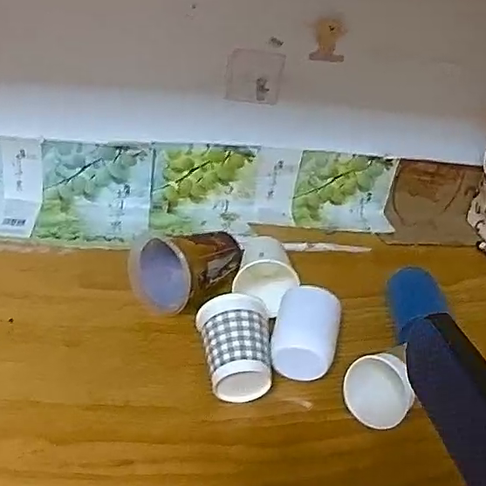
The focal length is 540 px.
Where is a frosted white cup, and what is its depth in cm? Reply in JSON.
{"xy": [309, 315], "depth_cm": 49.7}
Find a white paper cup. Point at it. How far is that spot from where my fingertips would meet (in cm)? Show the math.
Where the fingertips would meet: pixel (176, 304), depth: about 13.1 cm
White paper cup: pixel (231, 323), depth: about 47.1 cm
Ahead = object depth - fingertip depth = 47.1 - 13.1 = 34.0 cm
Right of the fingertips: about 5.0 cm
Down from the fingertips: about 10.9 cm
Distance = sqrt(ahead^2 + right^2 + down^2) = sqrt(34.0^2 + 5.0^2 + 10.9^2) = 36.1 cm
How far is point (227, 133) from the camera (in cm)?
73.1
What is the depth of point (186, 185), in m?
0.761
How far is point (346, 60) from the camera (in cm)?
69.4
